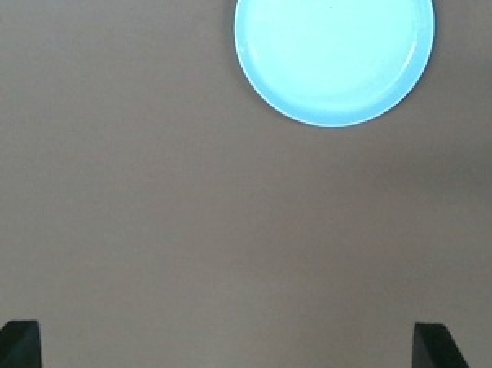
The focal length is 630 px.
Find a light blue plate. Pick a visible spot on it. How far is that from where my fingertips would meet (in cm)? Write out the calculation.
Where the fingertips would meet: pixel (226, 359), depth ≈ 16.4 cm
Light blue plate: pixel (334, 12), depth ≈ 60.1 cm
Ahead = object depth - fingertip depth = 60.1 - 16.4 = 43.7 cm
Right of the fingertips ≈ 7.6 cm
Down from the fingertips ≈ -16.6 cm
Distance = √(ahead² + right² + down²) = √(43.7² + 7.6² + (-16.6)²) = 47.4 cm
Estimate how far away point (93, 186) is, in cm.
65.4
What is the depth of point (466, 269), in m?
0.646
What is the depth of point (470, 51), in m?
0.605
